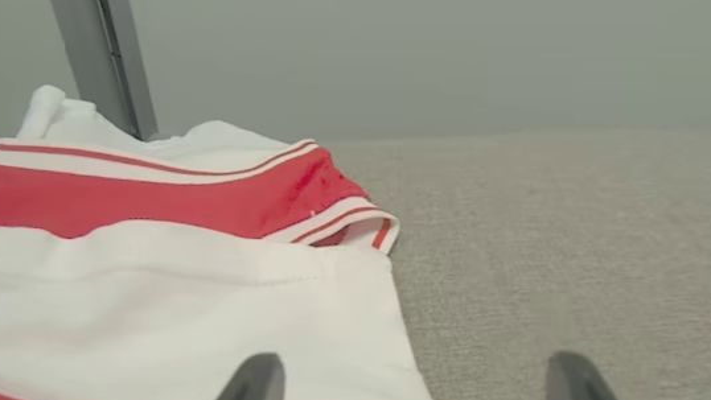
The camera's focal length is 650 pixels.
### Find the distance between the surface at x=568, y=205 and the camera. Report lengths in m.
About 0.296 meters.

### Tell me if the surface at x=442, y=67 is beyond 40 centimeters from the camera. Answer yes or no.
Yes.

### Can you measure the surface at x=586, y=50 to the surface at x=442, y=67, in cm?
About 14.3 centimeters.

